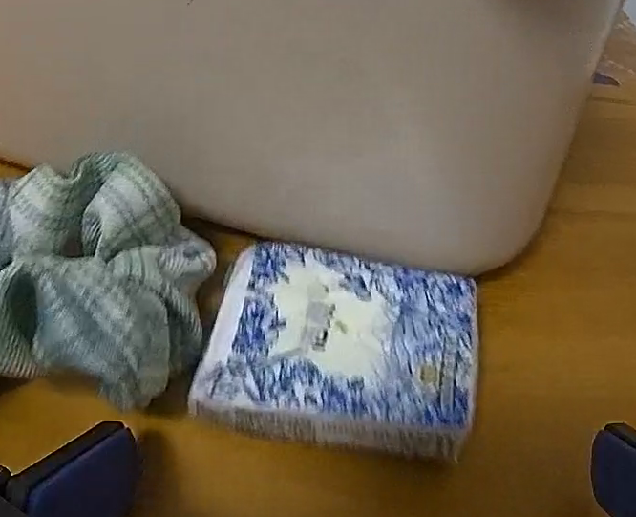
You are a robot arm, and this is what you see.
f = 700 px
1. Point to a green scrunchie, then give the depth in centimetres.
(x=62, y=290), 14 cm
2. Depth of the beige container at (x=225, y=14) from the viewer in centimetres? Round it.
16 cm, roughly.
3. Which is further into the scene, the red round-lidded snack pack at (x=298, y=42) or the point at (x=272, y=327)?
I can't spot any red round-lidded snack pack.
4. Is there a blue tissue pack in this image?
yes
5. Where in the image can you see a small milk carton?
I can't spot any small milk carton.
